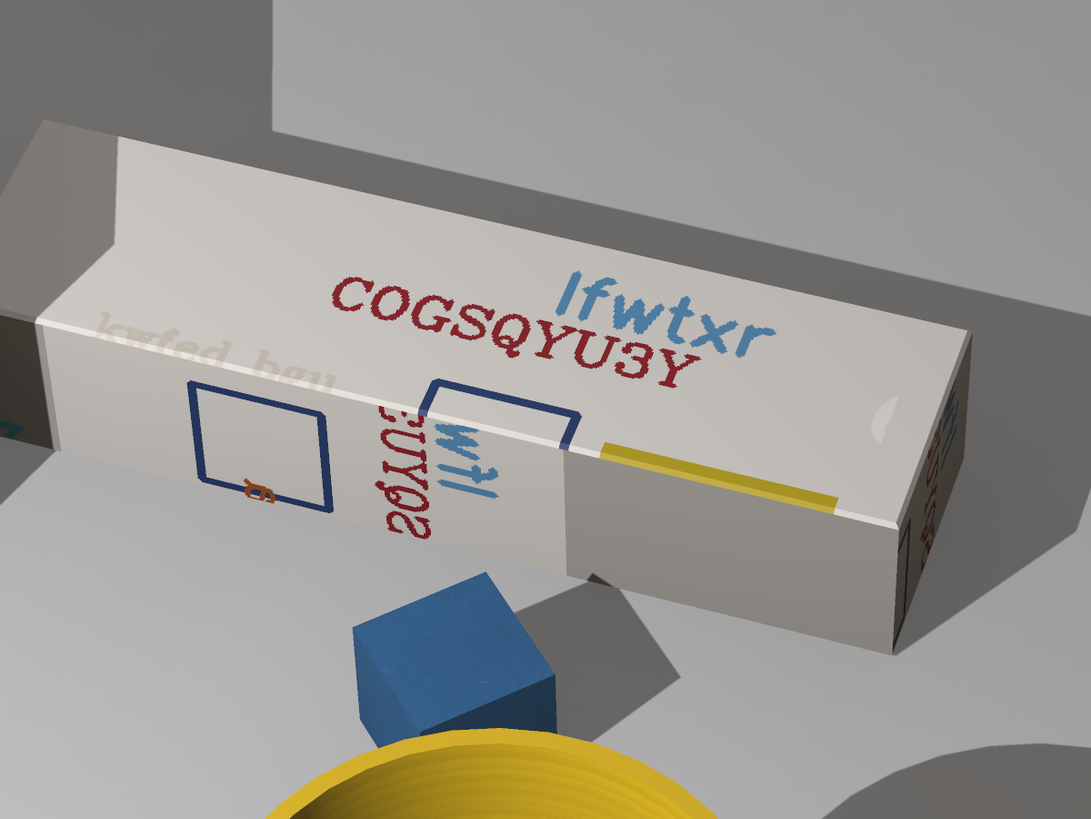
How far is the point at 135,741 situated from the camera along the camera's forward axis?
84.5 centimetres

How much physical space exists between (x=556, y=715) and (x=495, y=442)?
0.050m

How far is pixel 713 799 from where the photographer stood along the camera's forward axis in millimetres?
834

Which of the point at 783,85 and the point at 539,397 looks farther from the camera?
the point at 783,85

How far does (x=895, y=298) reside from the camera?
912mm

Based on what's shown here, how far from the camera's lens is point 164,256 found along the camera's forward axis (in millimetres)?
873

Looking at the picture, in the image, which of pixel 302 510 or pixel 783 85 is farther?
pixel 783 85

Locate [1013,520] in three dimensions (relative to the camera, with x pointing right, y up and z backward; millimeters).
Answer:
(87, -21, -875)

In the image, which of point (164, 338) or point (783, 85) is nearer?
point (164, 338)

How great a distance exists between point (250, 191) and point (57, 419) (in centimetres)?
5.6

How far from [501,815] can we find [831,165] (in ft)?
0.795

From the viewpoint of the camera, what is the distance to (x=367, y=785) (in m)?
0.721

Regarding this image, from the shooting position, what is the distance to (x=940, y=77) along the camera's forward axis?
95.2cm

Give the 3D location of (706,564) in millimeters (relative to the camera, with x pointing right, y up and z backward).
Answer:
(29, -28, -851)

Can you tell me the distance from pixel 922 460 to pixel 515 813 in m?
0.139

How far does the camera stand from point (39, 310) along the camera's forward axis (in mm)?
865

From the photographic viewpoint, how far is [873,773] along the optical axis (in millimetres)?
837
